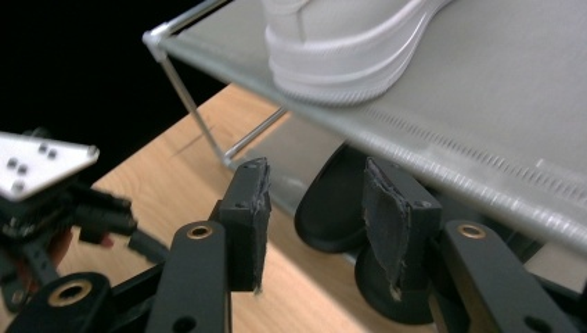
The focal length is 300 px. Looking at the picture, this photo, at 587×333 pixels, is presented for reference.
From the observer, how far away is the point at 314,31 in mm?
147

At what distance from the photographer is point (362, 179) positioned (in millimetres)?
330

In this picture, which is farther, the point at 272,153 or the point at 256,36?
the point at 272,153

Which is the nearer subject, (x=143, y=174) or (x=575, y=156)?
(x=575, y=156)

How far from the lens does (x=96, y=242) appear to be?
0.877ft

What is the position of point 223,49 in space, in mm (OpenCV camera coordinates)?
(-60, -101, 260)

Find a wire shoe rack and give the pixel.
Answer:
(483,104)

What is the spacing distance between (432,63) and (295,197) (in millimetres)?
230

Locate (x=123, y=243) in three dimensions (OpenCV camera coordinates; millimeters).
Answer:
(-224, 102, 397)

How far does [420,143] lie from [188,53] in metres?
0.211

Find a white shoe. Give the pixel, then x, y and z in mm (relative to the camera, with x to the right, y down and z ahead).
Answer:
(345, 49), at (26, -58, 149)

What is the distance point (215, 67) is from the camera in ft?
0.765

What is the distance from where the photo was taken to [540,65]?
0.537 ft

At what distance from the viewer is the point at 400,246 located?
77mm

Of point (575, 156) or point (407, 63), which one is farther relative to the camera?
point (407, 63)

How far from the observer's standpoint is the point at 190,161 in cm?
47.1

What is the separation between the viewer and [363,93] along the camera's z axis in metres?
0.166

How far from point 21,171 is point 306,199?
23.8 centimetres

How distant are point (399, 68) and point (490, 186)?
89mm
